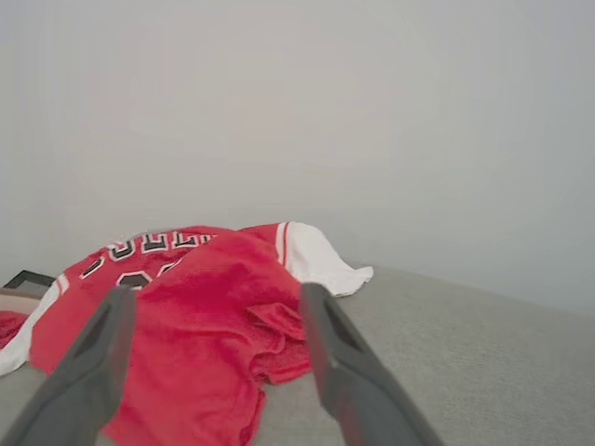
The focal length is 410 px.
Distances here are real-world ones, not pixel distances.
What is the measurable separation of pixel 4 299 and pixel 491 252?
0.84 meters

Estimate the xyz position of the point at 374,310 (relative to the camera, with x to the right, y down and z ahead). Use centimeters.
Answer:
(7.9, 9.2, 44.1)

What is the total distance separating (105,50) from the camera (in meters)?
0.62

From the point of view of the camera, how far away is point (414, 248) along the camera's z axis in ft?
2.37

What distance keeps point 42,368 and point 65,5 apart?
0.55m

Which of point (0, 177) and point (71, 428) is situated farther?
point (0, 177)

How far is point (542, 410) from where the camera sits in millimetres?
360

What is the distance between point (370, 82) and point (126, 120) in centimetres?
39.1

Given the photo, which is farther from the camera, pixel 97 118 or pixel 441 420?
pixel 97 118

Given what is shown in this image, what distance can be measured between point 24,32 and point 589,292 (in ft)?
3.27

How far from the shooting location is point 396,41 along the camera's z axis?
58.0 cm

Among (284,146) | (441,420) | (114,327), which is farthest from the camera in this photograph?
(284,146)

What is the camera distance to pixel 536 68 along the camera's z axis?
57.9 cm

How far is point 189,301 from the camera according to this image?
1.159 feet

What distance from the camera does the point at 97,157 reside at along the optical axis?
0.72 metres

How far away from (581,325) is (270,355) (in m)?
0.36

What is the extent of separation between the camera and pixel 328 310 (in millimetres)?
95

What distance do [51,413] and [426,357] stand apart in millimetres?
376

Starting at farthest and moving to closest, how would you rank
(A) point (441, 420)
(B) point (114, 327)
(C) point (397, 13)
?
(C) point (397, 13), (A) point (441, 420), (B) point (114, 327)

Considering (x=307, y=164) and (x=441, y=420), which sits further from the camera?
(x=307, y=164)

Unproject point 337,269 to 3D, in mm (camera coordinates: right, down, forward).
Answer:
(44, 53, 477)

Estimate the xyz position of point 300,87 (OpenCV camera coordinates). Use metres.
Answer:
(0.002, -0.194, 0.621)

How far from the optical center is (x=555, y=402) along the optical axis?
370 millimetres
